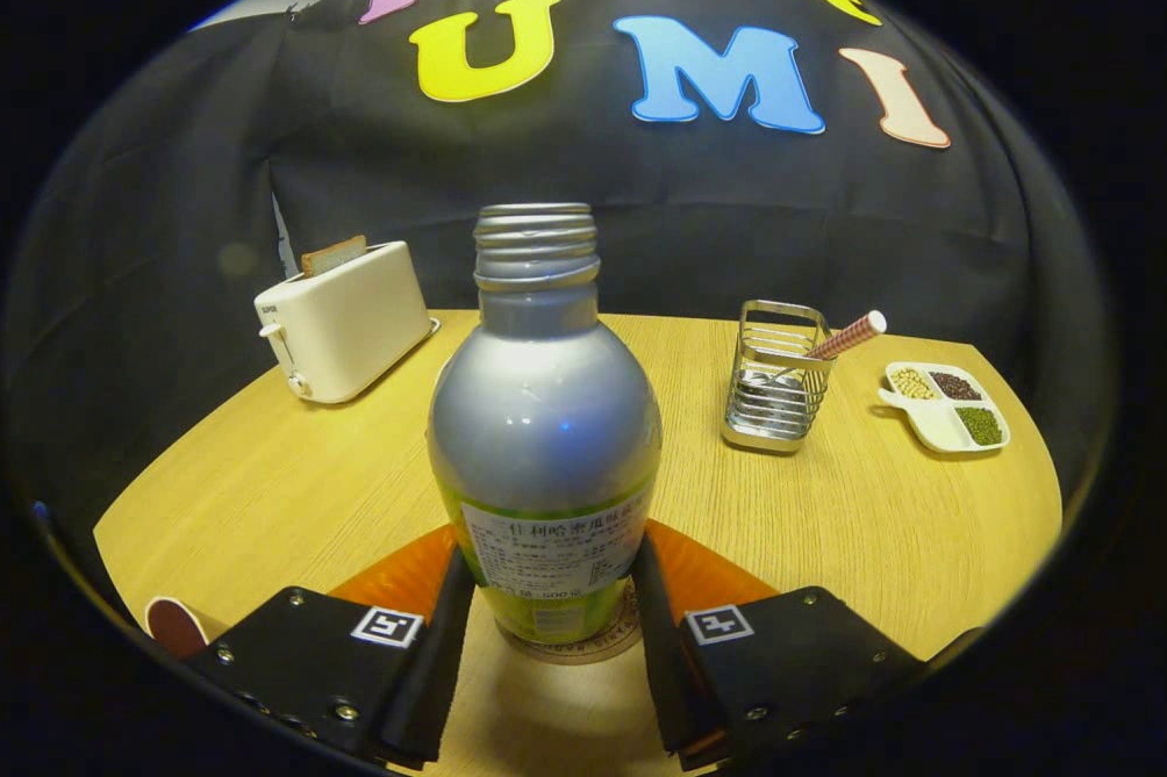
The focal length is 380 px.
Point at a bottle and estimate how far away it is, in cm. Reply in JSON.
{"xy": [544, 429], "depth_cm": 7.2}
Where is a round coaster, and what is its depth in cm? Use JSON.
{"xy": [580, 653], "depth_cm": 13.3}
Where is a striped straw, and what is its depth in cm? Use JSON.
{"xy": [849, 335], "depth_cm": 16.0}
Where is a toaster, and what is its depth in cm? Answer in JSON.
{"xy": [346, 318], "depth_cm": 37.8}
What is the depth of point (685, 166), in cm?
44.2
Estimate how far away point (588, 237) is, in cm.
7.5
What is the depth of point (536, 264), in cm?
7.2
